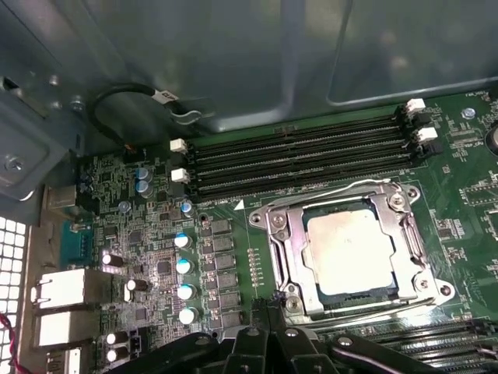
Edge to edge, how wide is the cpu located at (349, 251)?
49 mm
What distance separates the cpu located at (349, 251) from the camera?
169 mm
